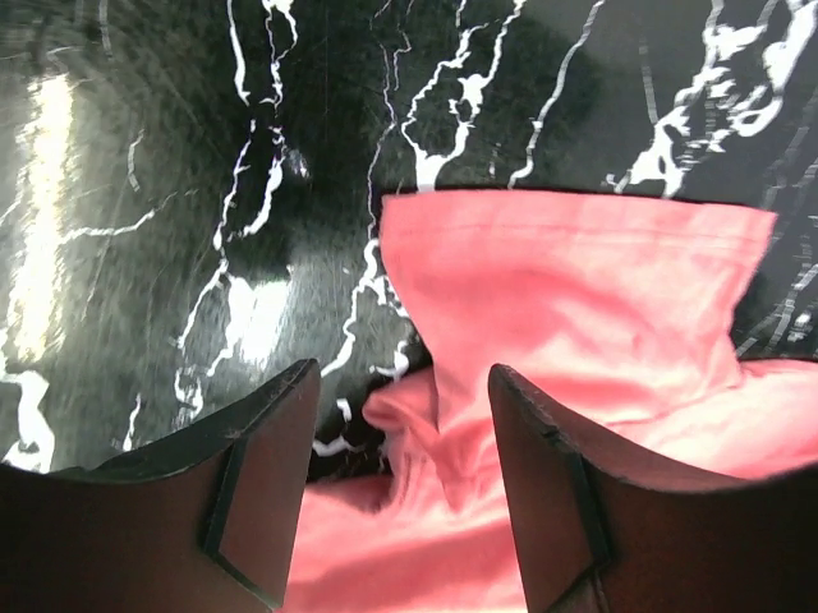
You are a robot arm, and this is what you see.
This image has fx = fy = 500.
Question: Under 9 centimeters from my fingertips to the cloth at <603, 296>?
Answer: No

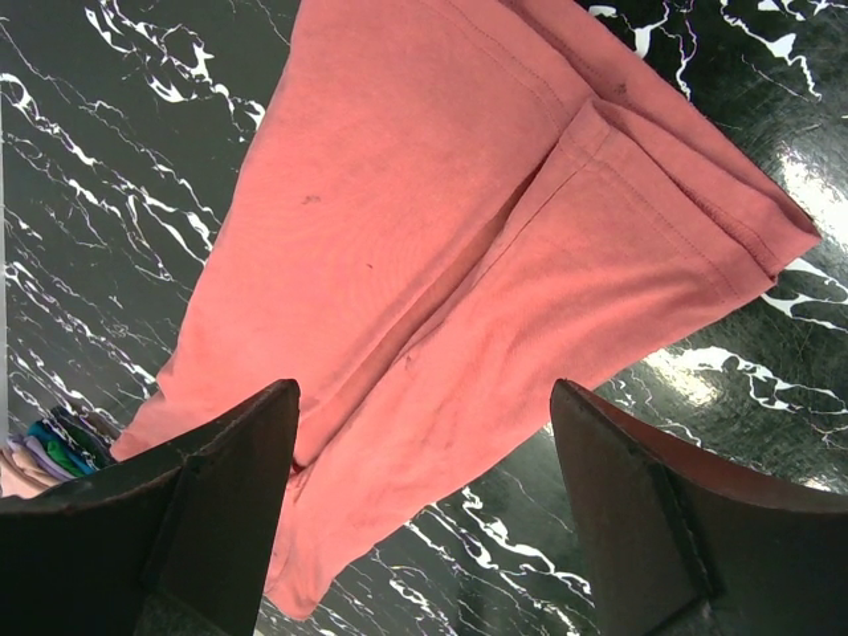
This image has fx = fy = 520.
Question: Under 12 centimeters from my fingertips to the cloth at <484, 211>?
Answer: No

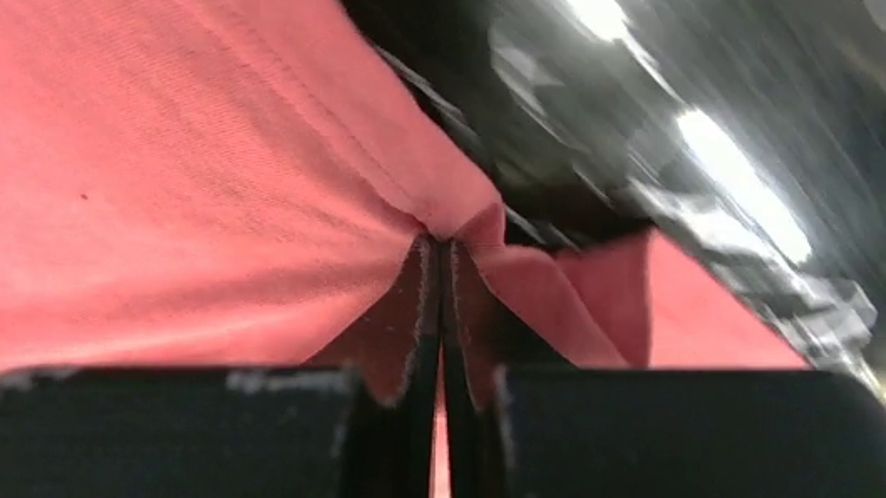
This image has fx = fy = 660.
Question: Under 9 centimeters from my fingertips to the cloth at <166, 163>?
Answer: Yes

